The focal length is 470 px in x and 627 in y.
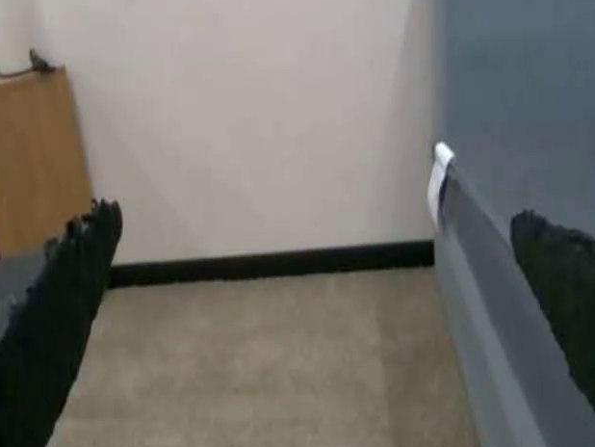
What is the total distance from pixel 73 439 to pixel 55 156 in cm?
49.1

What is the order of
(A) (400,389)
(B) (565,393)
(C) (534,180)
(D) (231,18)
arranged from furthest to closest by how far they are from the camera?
(D) (231,18)
(A) (400,389)
(C) (534,180)
(B) (565,393)

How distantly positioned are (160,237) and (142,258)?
0.226ft

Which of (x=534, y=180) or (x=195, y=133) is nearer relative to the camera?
(x=534, y=180)

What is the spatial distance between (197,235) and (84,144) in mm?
332

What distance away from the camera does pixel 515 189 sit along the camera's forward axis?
54.1 cm

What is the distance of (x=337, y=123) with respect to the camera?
1.081 metres

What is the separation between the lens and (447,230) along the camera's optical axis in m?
0.705

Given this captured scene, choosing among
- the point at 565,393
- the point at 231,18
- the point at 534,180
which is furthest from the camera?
the point at 231,18

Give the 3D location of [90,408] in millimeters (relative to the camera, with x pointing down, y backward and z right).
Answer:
(259, -857, -385)

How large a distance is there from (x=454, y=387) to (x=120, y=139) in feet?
2.818

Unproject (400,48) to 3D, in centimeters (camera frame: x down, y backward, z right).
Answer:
(-28.5, -102.9, 22.3)

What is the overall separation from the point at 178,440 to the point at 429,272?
0.654 metres

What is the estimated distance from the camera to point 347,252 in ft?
3.778

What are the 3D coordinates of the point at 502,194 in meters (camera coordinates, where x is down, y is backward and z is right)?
(-0.025, -0.536, 0.228)

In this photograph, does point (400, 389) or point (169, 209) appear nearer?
point (400, 389)

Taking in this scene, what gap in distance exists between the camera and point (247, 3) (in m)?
1.037

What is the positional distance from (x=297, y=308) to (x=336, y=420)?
30.3 centimetres

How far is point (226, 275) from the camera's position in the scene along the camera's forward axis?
46.96 inches

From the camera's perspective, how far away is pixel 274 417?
801mm

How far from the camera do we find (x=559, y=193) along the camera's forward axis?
52.0 cm

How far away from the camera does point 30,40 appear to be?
43.70 inches
